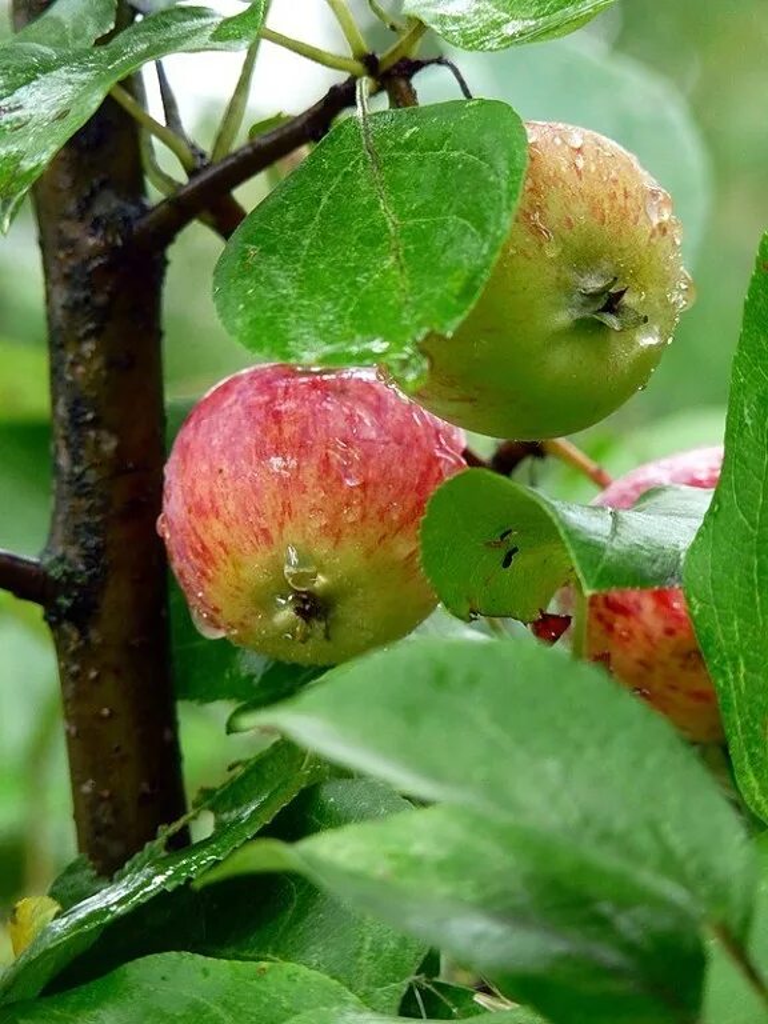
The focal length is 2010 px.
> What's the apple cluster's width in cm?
I'd estimate 12.7 centimeters.
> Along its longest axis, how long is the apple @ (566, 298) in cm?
It's 6.3 centimeters long.
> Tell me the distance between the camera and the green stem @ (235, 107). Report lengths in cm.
Roughly 45.0 centimeters from the viewpoint.
